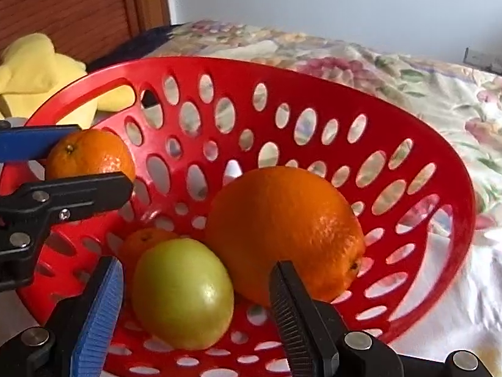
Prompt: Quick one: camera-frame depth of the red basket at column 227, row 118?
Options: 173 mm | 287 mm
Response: 287 mm

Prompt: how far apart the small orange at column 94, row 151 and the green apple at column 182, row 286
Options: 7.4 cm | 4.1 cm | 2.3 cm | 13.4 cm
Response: 7.4 cm

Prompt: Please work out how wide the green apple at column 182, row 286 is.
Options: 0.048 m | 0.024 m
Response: 0.048 m

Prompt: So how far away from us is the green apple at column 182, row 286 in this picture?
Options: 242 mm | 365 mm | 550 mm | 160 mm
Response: 160 mm

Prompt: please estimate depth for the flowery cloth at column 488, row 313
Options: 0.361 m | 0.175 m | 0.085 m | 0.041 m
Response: 0.175 m

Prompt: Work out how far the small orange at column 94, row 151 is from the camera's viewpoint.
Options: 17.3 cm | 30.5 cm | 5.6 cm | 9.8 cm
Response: 17.3 cm

